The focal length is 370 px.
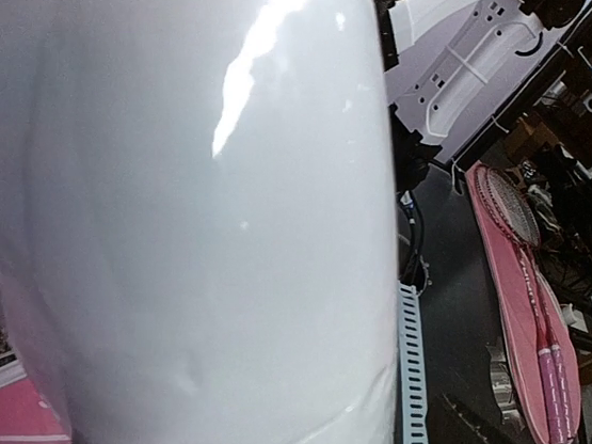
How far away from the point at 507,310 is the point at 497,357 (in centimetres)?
10.1

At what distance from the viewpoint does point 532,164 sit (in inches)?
146.33

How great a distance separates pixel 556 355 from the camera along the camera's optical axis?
0.50 m

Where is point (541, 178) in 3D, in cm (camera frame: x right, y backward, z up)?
(283.7, -356.2, 50.7)

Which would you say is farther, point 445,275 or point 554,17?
point 445,275

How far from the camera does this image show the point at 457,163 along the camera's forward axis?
73.8 centimetres

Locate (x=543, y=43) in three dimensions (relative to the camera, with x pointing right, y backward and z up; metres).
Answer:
(0.461, -0.516, 0.330)

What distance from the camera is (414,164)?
40.5cm

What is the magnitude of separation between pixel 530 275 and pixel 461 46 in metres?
0.52

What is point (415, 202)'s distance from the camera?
0.59 m

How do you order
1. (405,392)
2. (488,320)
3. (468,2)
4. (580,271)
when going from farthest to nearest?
(580,271), (488,320), (405,392), (468,2)

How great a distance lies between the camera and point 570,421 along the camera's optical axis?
16.15 inches

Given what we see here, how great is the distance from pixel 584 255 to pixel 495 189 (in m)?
2.79

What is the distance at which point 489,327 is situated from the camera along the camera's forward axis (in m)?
0.50

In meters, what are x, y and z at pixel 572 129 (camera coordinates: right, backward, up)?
(3.258, -3.371, 1.092)

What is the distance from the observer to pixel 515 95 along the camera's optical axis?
1.937 ft

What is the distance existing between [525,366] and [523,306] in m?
0.13

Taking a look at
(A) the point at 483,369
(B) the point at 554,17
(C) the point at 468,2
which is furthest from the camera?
(A) the point at 483,369

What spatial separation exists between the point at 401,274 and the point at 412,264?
3.4 centimetres

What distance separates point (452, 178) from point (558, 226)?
320.9 cm

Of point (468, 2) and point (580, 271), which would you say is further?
point (580, 271)

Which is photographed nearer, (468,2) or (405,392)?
(468,2)

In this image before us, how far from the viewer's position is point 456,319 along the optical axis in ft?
1.55
